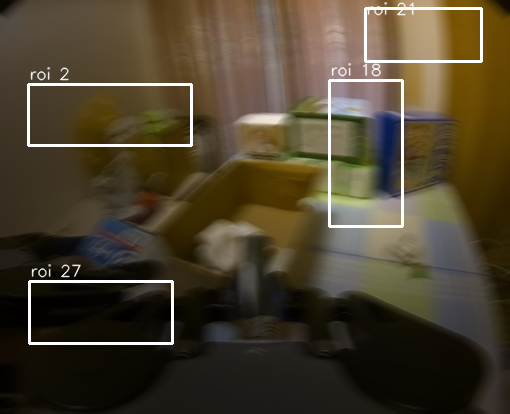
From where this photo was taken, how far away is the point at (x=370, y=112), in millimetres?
1340
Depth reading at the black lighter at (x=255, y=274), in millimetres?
146
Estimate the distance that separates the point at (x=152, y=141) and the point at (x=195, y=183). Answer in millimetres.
441
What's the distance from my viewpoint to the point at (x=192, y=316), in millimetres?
73
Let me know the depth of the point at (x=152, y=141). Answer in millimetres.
1180
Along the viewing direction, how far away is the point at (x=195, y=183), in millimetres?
1537
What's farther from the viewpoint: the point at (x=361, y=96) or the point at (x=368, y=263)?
point at (x=361, y=96)
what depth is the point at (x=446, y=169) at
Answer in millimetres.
592
